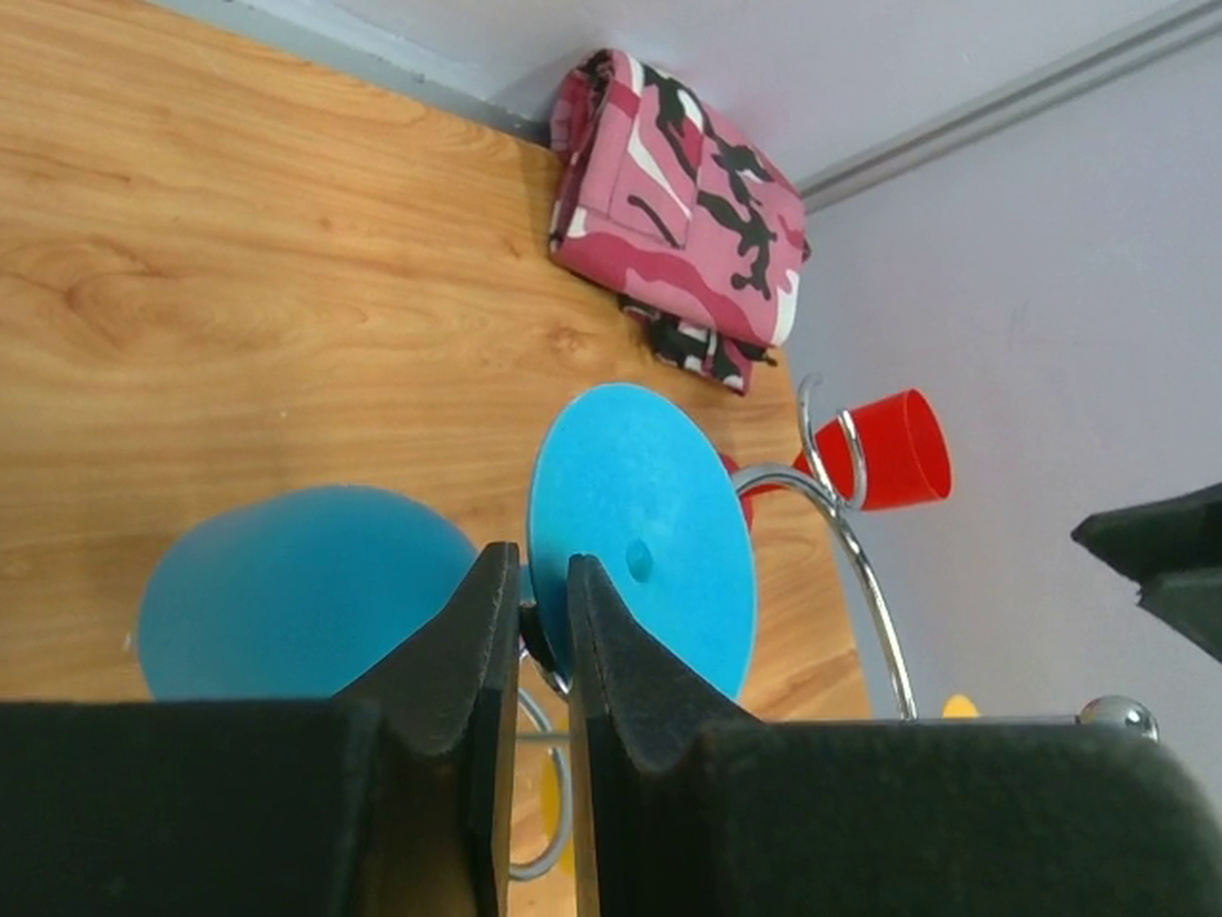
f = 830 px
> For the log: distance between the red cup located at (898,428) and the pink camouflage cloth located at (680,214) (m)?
Taking depth into account, the red cup located at (898,428) and the pink camouflage cloth located at (680,214) are 0.216 m apart.
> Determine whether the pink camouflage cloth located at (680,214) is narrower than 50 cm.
Yes
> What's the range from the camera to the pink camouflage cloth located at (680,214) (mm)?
The pink camouflage cloth located at (680,214) lies at roughly 599 mm from the camera.
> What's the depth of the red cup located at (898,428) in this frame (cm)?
The range from the camera to the red cup located at (898,428) is 56.9 cm.
